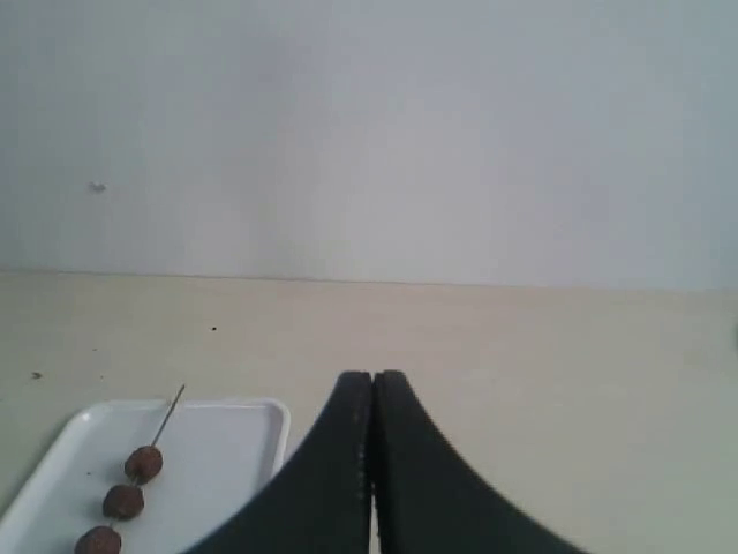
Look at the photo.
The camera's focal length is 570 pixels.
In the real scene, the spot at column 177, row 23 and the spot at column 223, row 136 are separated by 121 millimetres, point to point.
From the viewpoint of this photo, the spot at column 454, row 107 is 584 millimetres away.
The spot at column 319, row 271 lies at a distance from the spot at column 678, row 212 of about 406 millimetres.
